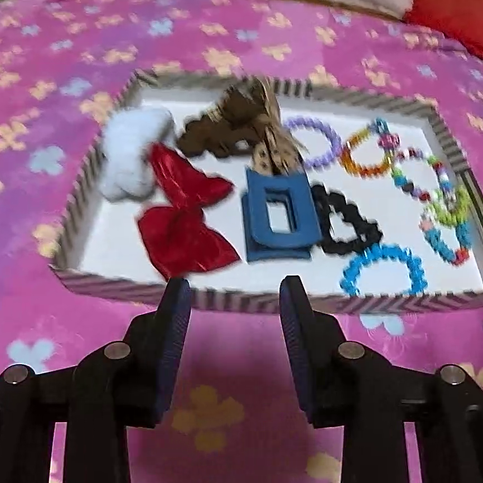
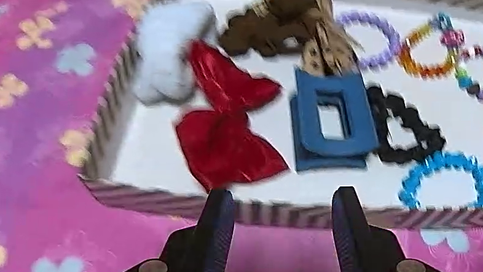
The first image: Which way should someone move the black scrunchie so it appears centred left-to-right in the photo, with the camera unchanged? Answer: left
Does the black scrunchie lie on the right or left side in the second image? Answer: right
